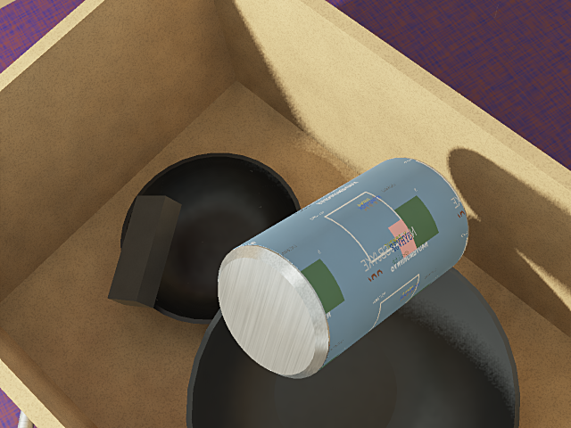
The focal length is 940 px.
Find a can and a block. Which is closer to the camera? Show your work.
Can: at (341, 266), depth ≈ 40.8 cm
Block: at (144, 251), depth ≈ 58.6 cm
Comparison: 40.8 < 58.6
Closer: can
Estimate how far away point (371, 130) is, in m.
0.58
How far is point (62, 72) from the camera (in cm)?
54.0
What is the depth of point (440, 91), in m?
0.48
